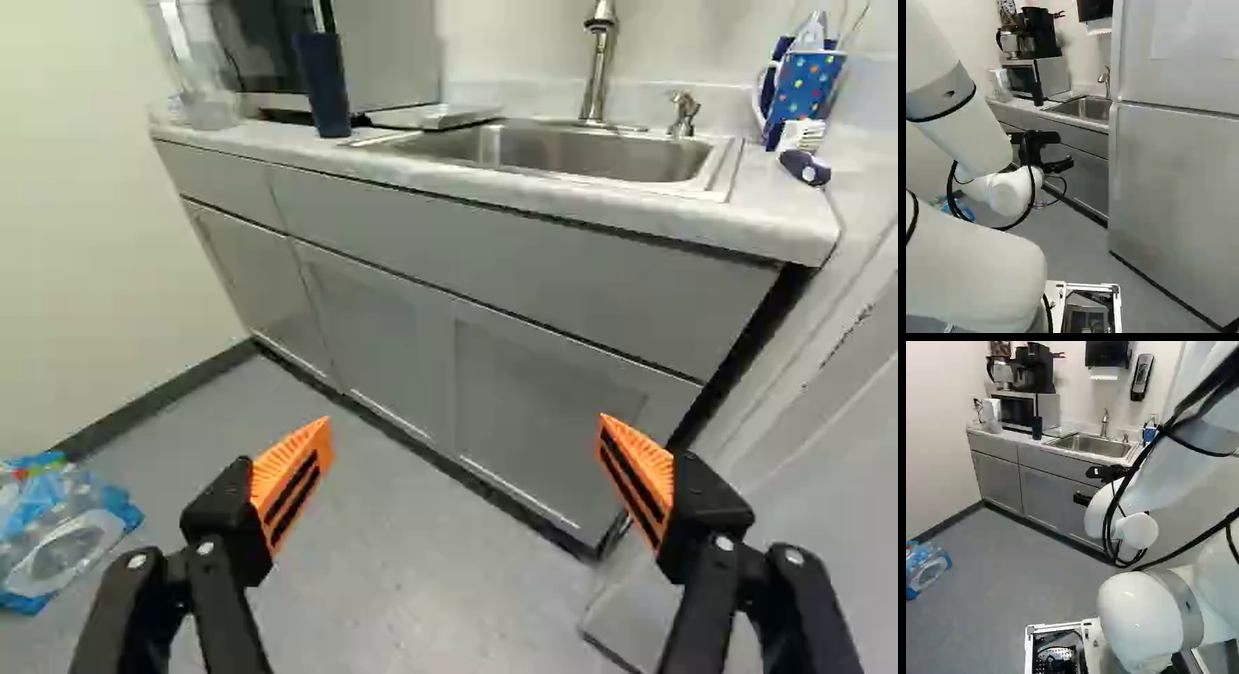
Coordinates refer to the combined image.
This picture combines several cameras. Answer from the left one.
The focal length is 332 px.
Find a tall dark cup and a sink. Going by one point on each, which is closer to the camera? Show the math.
Tall dark cup: at (320, 85), depth ≈ 61.0 cm
Sink: at (563, 147), depth ≈ 76.3 cm
Compare the depths: 61.0 < 76.3
Closer to the camera: tall dark cup
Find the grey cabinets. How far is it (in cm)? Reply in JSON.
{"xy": [373, 316], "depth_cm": 76.7}
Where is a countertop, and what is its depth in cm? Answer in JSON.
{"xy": [772, 211], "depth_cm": 31.3}
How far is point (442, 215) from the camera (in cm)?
50.3
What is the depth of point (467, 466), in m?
0.877
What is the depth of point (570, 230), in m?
0.408
